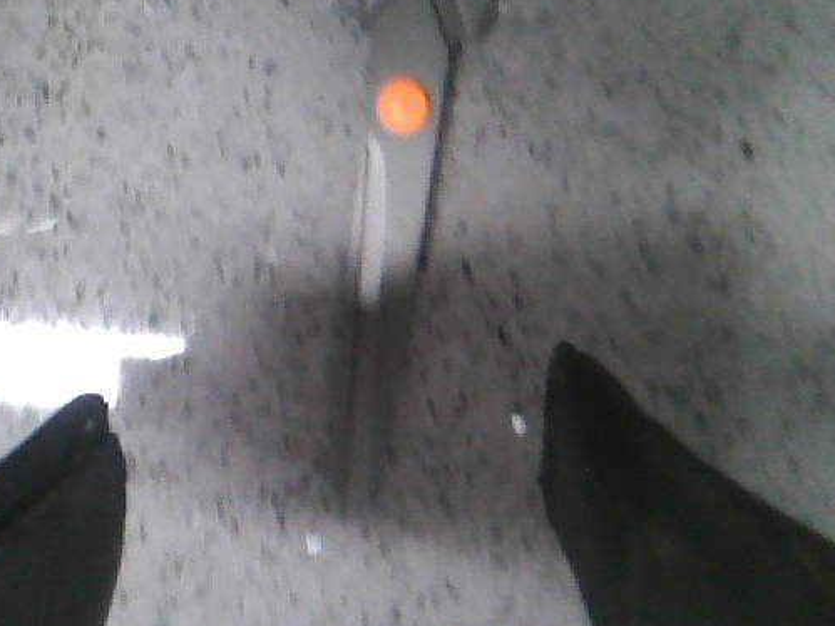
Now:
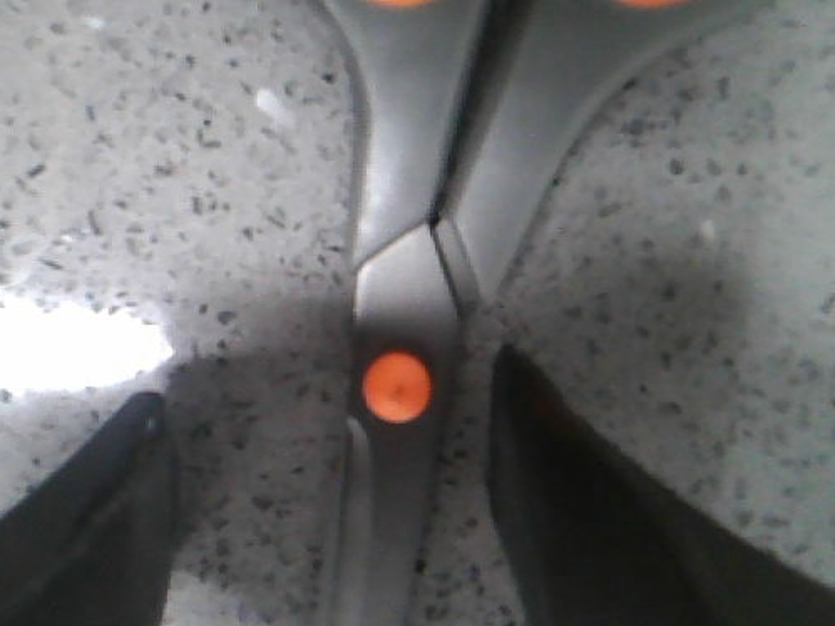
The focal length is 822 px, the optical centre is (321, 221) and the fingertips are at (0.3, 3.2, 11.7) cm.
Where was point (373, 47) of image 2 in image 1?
out of view
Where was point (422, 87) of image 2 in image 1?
out of view
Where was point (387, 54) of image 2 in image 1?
out of view
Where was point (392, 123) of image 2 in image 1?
out of view
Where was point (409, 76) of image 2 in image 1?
out of view
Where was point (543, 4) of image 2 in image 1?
out of view
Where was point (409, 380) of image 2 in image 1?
[412, 100]
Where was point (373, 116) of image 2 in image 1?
out of view
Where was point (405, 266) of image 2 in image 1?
[406, 13]
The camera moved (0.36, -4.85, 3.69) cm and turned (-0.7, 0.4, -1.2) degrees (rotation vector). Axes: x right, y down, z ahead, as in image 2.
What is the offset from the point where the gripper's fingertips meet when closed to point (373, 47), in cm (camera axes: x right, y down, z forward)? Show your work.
Same point in image 1: out of view, so can't triangulate
Estimated depth: about 11.8 cm
Right of the camera = (x - centre x) * depth / focal length = (373 - 321) * 11.8 / 822 = 0.7 cm
Down from the camera = (y - centre y) * depth / focal length = (47 - 221) * 11.8 / 822 = -2.5 cm
Offset = (right, down, depth) - fingertips = (0.7, -2.5, 11.8) - (0.3, 3.2, 11.7) = (0.4, -5.7, 0.1) cm
Between the fingers? no
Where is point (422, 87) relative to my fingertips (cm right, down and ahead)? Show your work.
Same point in image 1: out of view, so can't triangulate
Estimated depth: about 11.7 cm
Right of the camera = (x - centre x) * depth / focal length = (422 - 321) * 11.7 / 822 = 1.4 cm
Down from the camera = (y - centre y) * depth / focal length = (87 - 221) * 11.7 / 822 = -1.9 cm
Offset = (right, down, depth) - fingertips = (1.4, -1.9, 11.7) - (0.3, 3.2, 11.7) = (1.1, -5.1, 0.0) cm
Between the fingers? no
